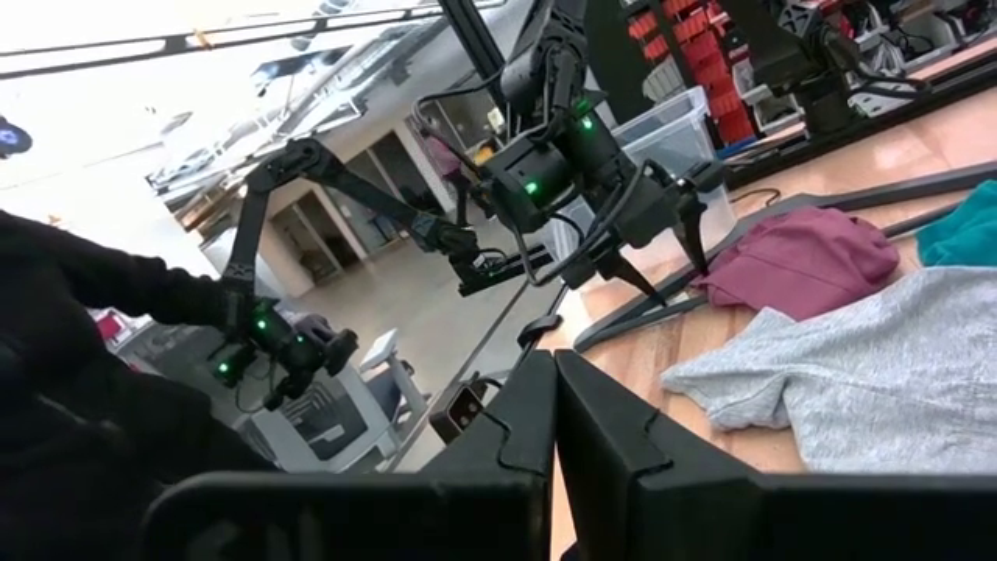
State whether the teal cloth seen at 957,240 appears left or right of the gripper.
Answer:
Right, no doubt.
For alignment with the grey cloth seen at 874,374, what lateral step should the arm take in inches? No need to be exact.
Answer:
8 inches right or so.
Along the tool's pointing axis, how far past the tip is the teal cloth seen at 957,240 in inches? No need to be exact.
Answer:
Looks like 9 inches.
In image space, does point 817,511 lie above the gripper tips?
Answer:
No.
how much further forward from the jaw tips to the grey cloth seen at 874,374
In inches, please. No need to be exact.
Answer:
6 inches along the approach axis.
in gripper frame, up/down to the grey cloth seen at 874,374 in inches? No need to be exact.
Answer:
Shift 4 inches down to line up.
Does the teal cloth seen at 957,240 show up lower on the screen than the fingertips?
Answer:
No.
